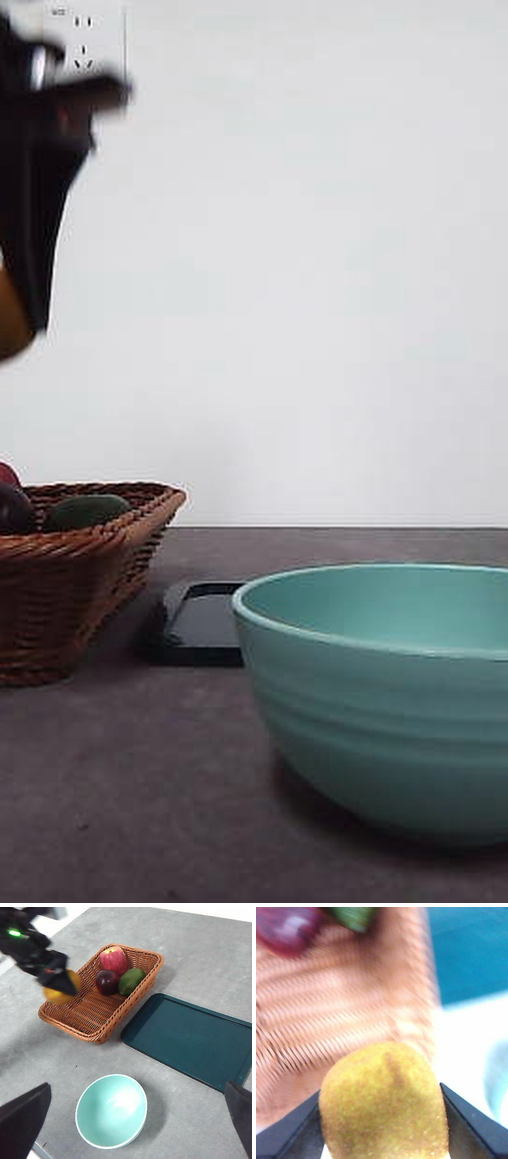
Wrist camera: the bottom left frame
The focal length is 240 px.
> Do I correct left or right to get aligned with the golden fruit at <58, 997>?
left
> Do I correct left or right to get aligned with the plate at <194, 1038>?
right
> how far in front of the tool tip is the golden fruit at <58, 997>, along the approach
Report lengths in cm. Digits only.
35.2
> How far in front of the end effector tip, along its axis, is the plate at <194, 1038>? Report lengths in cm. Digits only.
34.8
